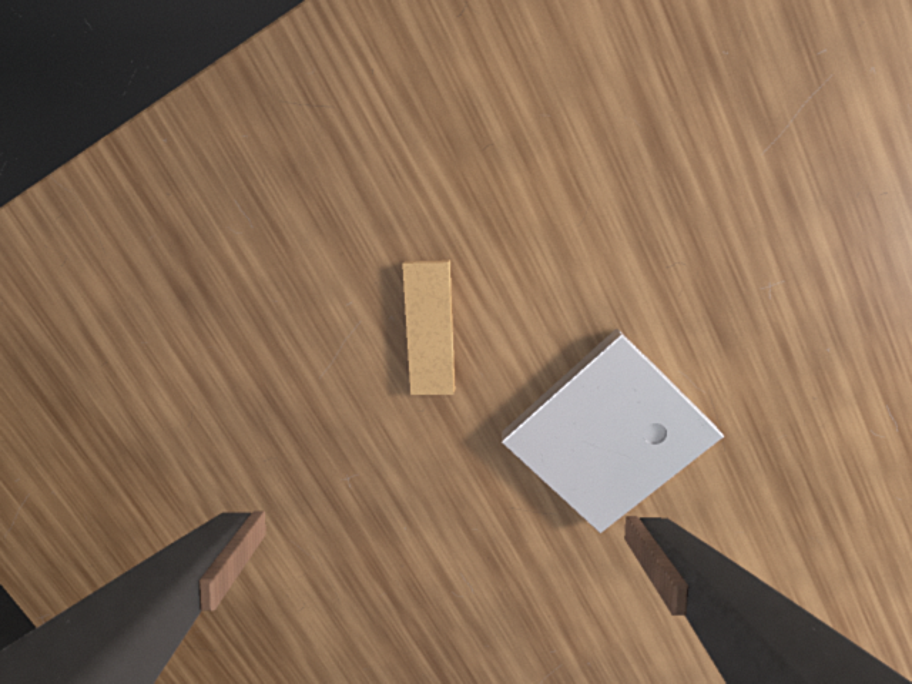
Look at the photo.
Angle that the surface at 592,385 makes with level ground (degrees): 0°
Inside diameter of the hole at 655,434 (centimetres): 1.2 cm
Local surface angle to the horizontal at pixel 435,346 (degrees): 0°
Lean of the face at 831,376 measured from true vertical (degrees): 90°
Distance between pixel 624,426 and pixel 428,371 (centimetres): 10.7 cm
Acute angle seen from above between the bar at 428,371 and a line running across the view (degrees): 88°
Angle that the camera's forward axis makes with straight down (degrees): 17°
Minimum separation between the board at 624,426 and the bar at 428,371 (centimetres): 3.6 cm
